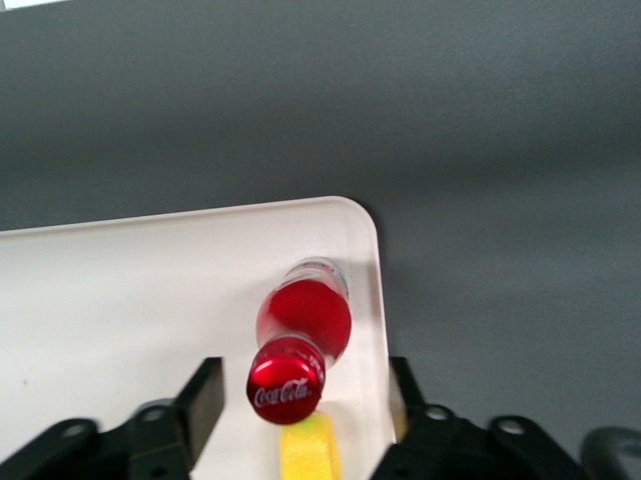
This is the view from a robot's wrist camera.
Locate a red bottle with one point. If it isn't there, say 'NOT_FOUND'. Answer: (303,315)
